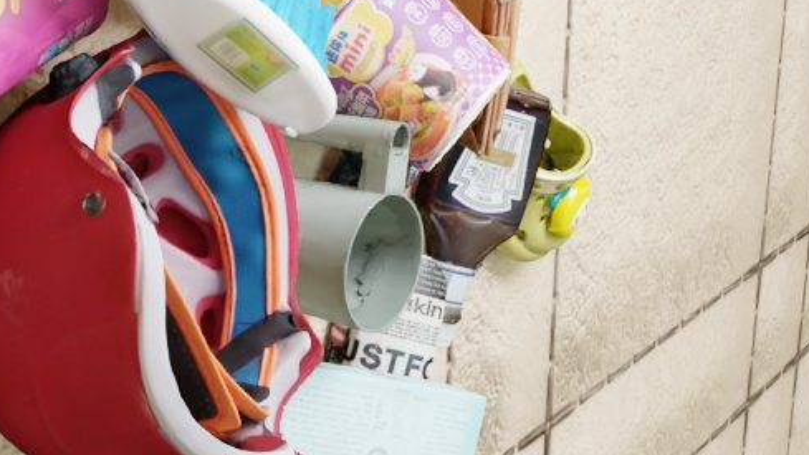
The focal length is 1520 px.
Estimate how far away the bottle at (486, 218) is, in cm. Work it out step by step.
Edges: (526, 88), (447, 339)
Actual size ~ 18.9 cm
Size in pixels = sqrt((526 - 447)**2 + (339 - 88)**2) = 263 px
Depth = focal length * actual size / size in pixels = 1520 * 18.9 / 263 = 109.2 cm
